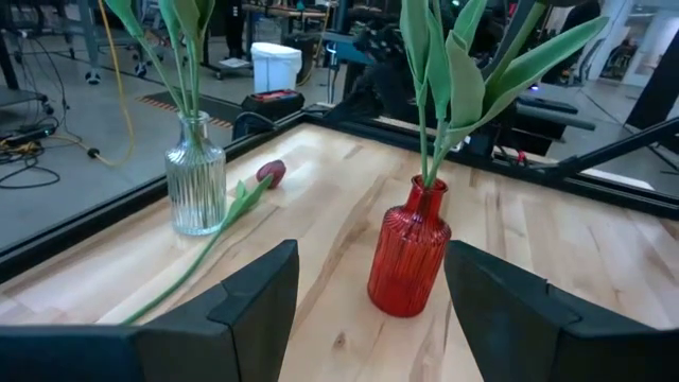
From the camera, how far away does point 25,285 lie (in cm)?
28.7

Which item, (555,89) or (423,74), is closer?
(423,74)

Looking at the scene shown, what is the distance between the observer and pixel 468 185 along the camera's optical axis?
591mm

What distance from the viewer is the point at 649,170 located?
10.571 feet

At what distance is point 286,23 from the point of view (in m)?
4.653

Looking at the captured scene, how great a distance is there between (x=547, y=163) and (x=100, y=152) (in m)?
2.635

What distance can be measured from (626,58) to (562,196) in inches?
221.81

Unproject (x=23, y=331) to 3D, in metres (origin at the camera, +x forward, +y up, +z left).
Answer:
(0.035, -0.014, 0.033)

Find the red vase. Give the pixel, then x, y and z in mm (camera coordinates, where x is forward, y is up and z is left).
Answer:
(408, 260), at (284, -55, -55)

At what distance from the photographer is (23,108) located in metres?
2.698

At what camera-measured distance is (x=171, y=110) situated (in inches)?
122.77

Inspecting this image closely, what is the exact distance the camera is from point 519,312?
2.71 inches

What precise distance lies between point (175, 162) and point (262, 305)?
314 millimetres

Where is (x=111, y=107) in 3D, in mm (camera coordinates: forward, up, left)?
(3014, 766, 2045)

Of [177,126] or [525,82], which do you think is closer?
[525,82]

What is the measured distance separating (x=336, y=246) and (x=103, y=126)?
9.859 ft

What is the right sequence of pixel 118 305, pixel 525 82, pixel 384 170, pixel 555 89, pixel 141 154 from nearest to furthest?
pixel 525 82
pixel 118 305
pixel 384 170
pixel 555 89
pixel 141 154

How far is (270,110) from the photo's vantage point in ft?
7.898
